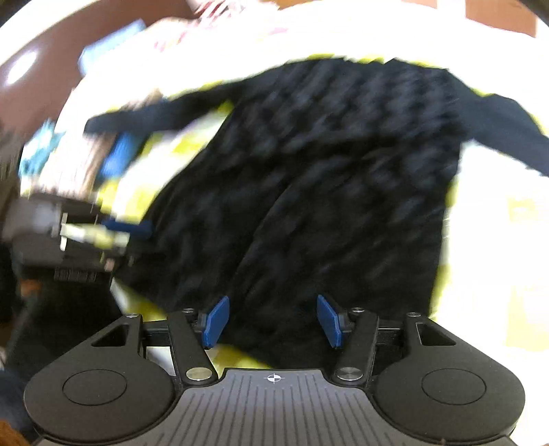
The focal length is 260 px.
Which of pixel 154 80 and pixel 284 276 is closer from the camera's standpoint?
pixel 284 276

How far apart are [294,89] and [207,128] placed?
6.39 inches

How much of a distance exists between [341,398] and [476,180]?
277mm

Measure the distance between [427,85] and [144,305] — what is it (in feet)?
1.615

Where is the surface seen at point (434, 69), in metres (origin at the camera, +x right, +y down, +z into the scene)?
(0.270, -0.287, 0.301)

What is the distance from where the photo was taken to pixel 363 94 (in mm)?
327

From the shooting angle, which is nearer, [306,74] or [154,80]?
[306,74]

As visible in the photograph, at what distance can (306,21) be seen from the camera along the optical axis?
63.1 cm

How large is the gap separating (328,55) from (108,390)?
1.957ft

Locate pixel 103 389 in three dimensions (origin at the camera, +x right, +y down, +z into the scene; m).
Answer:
(-0.039, 0.034, 0.041)

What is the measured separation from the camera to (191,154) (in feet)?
1.139

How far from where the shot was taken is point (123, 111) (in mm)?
367

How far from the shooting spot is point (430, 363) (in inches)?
2.08

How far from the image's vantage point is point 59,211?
18.6 centimetres

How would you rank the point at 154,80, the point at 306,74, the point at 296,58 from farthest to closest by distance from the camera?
the point at 154,80 > the point at 296,58 > the point at 306,74

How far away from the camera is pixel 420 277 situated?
17.7 cm

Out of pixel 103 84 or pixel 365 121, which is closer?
pixel 365 121

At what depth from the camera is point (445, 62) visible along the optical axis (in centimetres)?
32.4

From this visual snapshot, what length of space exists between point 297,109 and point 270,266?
0.257 m

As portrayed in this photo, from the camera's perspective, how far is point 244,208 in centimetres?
24.8

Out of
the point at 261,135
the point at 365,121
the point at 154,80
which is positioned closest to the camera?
the point at 365,121

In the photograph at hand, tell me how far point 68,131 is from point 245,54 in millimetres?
736

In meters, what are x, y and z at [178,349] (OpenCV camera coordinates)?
(-0.029, 0.033, 0.067)
